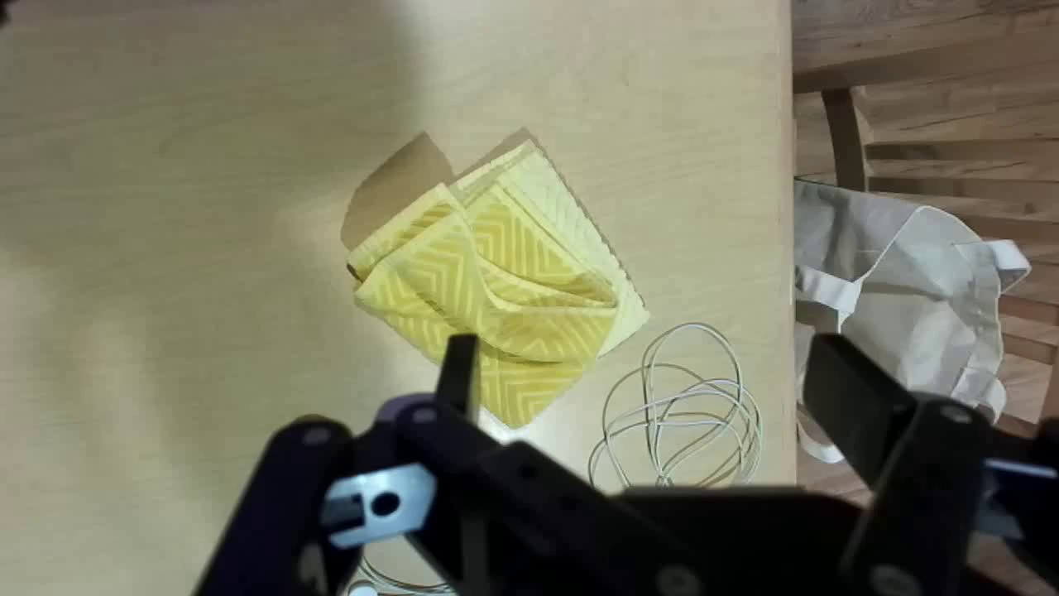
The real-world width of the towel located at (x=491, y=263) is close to 18.7 cm.
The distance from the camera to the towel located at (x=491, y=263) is 52.6 cm.
